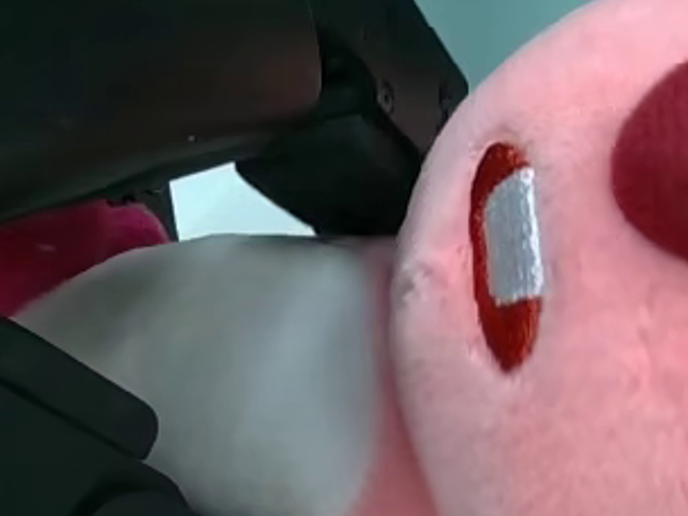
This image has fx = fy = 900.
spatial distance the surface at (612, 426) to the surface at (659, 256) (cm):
1.5
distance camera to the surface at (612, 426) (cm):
7.2
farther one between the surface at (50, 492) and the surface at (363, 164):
surface at (363, 164)
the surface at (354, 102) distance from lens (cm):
12.0
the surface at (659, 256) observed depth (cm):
7.5
